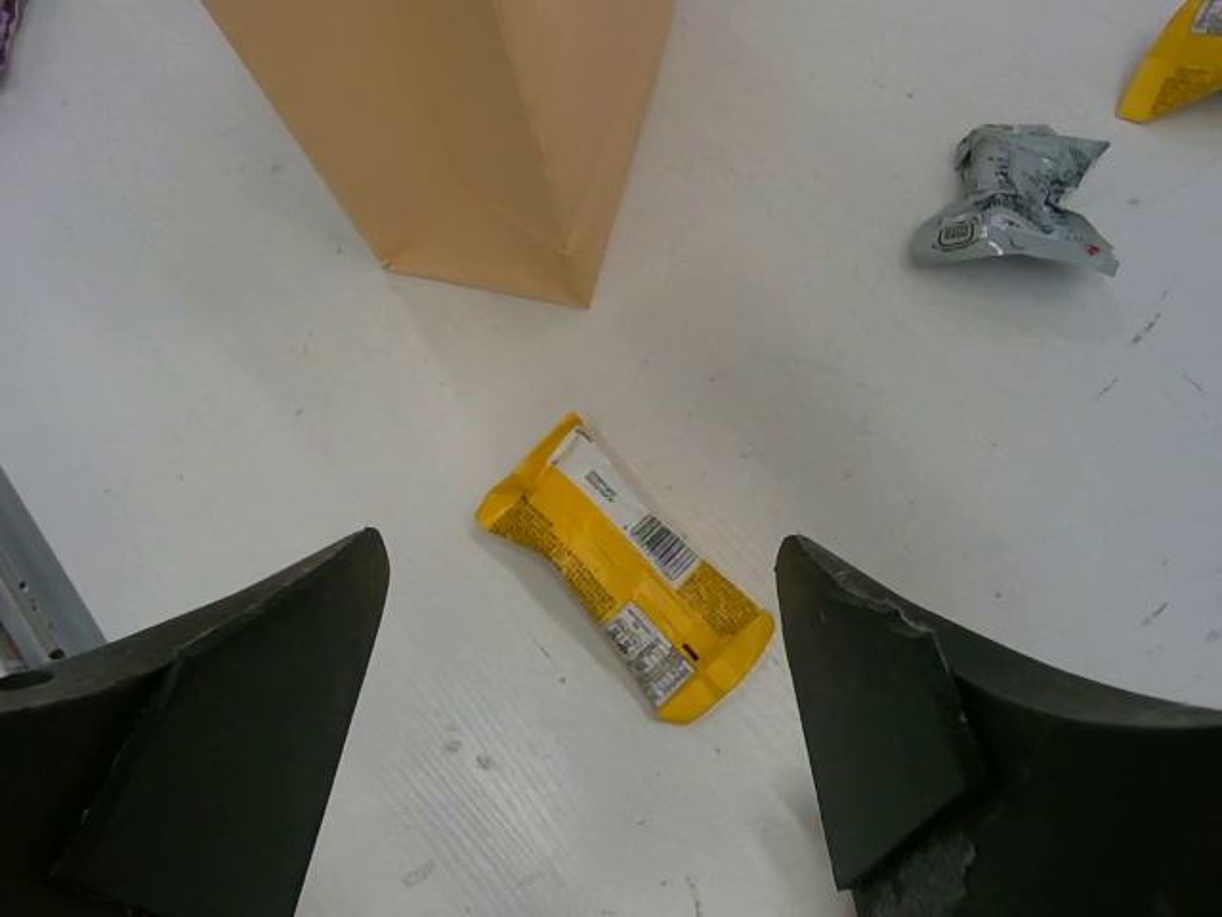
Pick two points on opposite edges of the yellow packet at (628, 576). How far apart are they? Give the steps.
Actual span ≈ 13.1 cm
Endpoints: (521, 465), (734, 686)
Span in pixels = √((734 - 521)² + (686 - 465)²) = 307 px
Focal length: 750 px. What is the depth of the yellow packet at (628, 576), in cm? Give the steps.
Depth = focal length × actual span / span in pixels = 750 × 13.1 / 307 = 32.0 cm
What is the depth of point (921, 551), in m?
0.333
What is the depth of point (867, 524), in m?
0.338
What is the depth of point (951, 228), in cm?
35.0
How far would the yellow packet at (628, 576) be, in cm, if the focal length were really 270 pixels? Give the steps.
Depth = focal length × actual span / span in pixels = 270 × 13.1 / 307 = 11.5 cm
